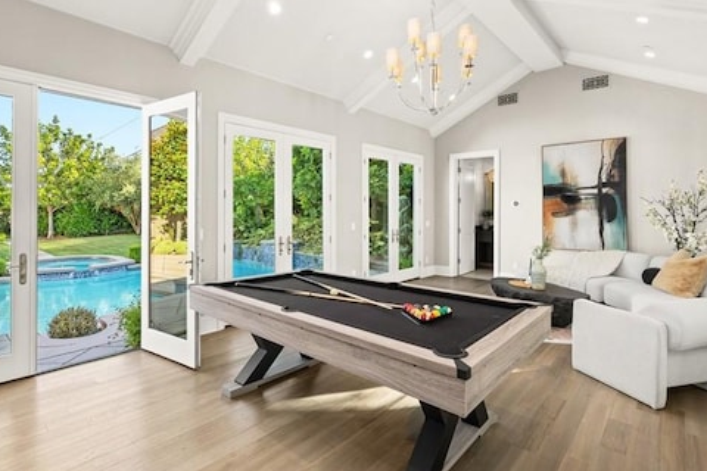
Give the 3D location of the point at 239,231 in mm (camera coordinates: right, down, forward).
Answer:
(-1372, -55, 4833)

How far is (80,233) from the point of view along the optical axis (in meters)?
7.11

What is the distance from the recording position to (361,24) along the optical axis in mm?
4612

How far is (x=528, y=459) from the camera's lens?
2312 mm

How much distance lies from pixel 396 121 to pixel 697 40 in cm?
410

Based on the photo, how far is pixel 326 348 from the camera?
2.12 meters

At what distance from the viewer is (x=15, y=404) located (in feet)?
9.44

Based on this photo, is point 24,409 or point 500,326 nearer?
point 500,326

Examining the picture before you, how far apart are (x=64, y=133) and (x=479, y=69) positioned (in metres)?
6.69

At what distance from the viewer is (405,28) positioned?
16.2ft

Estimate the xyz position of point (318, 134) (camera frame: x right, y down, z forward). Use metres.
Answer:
(-0.50, -1.46, 5.71)

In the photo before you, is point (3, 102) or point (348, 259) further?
point (348, 259)

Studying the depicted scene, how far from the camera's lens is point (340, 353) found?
2.04 meters

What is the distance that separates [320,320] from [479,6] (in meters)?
3.99

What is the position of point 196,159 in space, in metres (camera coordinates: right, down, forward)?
(-1.36, -0.66, 3.43)

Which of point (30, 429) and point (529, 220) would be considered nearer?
point (30, 429)

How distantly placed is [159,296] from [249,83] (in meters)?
2.66

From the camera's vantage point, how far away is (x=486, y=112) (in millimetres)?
7349

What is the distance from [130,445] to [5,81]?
2.86 meters

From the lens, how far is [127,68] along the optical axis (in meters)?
3.71

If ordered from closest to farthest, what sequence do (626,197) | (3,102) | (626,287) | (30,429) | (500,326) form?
(500,326) → (30,429) → (3,102) → (626,287) → (626,197)

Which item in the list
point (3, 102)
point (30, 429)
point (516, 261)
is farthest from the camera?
point (516, 261)

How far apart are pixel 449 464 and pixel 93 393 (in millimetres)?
2562
